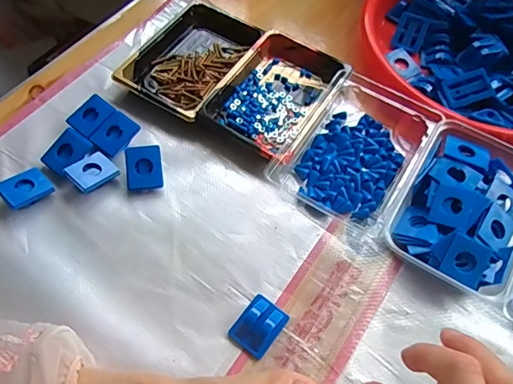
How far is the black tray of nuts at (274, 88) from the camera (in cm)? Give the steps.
Opposite edges: (316, 49), (244, 142)
Physical size: about 12.8 cm
Size in the image = sqrt((316 - 244)^2 + (142 - 49)^2) = 118 px
Focal length: about 450 px
Depth = focal length * physical size / size in the image = 450 * 12.8 / 118 = 48.8 cm
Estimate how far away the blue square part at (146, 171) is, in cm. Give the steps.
Opposite edges: (143, 145), (143, 191)
Physical size: about 4.5 cm
Size in the image = 191 - 145 = 46 px
Depth = focal length * physical size / size in the image = 450 * 4.5 / 46 = 44.0 cm
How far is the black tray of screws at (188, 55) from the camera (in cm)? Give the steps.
Opposite edges: (225, 13), (149, 101)
Physical size: about 13.6 cm
Size in the image = sqrt((225 - 149)^2 + (101 - 13)^2) = 116 px
Depth = focal length * physical size / size in the image = 450 * 13.6 / 116 = 52.8 cm
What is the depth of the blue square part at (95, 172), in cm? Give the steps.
Opposite edges: (72, 183), (111, 160)
Physical size: about 4.3 cm
Size in the image = sqrt((111 - 72)^2 + (183 - 160)^2) = 45 px
Depth = focal length * physical size / size in the image = 450 * 4.3 / 45 = 43.0 cm
